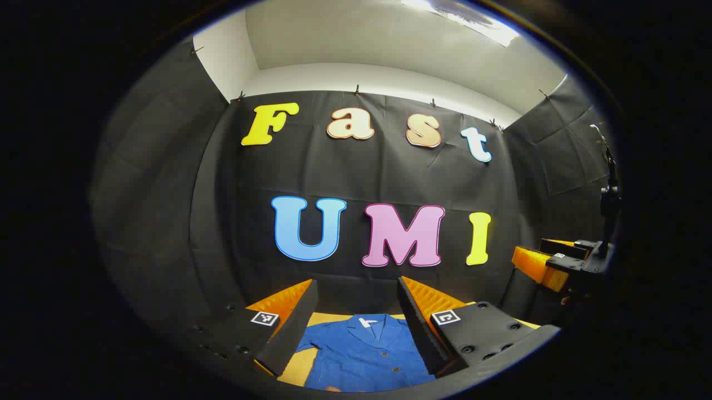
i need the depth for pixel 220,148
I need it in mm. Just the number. 717
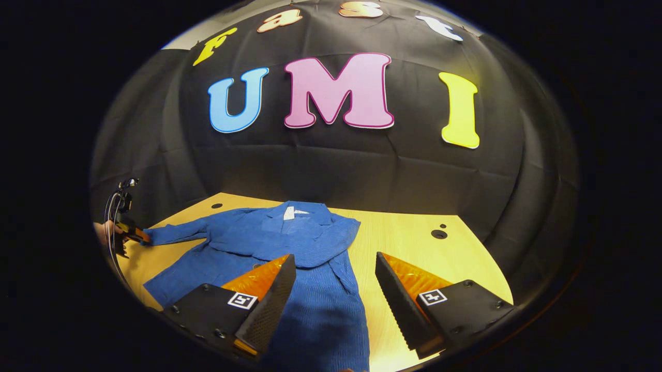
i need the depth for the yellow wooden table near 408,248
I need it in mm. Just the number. 364
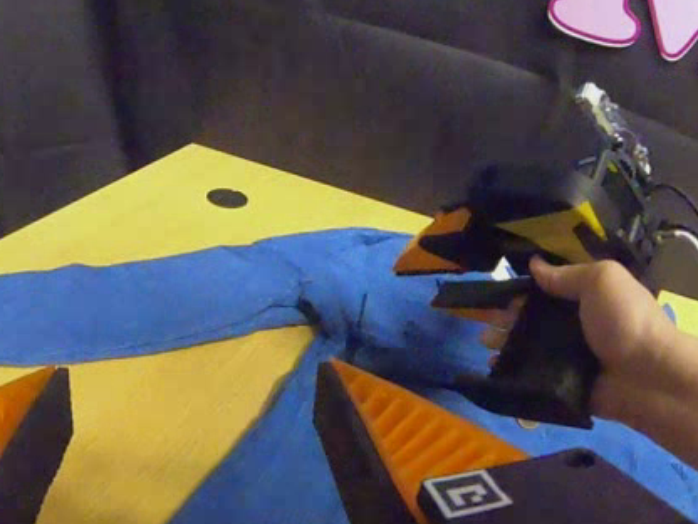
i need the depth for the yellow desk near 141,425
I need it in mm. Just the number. 360
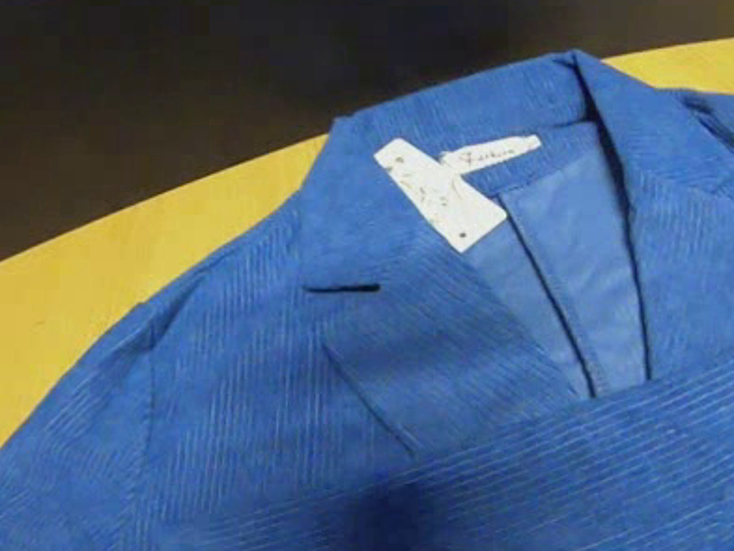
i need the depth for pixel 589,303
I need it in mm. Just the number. 229
